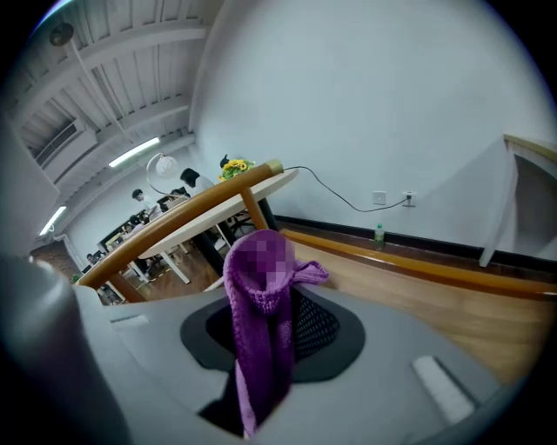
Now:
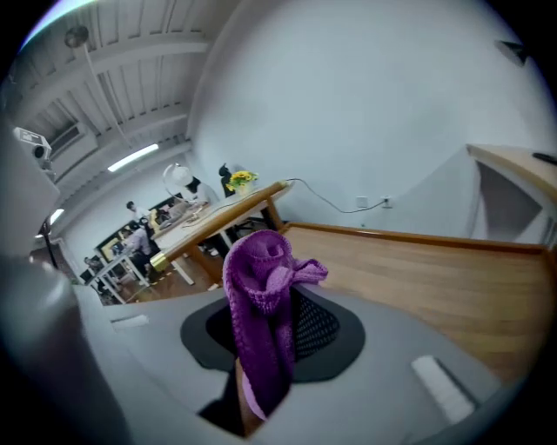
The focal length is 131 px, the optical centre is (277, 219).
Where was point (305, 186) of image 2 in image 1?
[313, 177]
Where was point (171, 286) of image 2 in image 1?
[168, 284]
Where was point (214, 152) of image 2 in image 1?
[217, 144]
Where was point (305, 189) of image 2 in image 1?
[314, 180]
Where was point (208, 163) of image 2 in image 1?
[210, 155]
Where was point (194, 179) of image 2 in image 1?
[192, 172]
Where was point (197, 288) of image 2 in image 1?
[192, 287]
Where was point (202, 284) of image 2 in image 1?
[198, 283]
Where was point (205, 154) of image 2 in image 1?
[208, 146]
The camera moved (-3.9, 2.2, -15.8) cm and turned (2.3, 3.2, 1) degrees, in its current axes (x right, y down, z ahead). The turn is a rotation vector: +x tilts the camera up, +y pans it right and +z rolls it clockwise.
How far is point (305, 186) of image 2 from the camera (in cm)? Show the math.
In image 1: (313, 177)
Lens distortion: small
With the camera's turn undone = (313, 177) rotated by (-2.3, -3.2, -1) degrees = (304, 183)
Parallax in y = 183 - 186 = -3 px, too small to triangulate
Depth ~ 126.2 cm
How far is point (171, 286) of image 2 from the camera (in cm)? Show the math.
In image 1: (168, 284)
Lens distortion: too large to triangulate
Depth ~ 145.0 cm
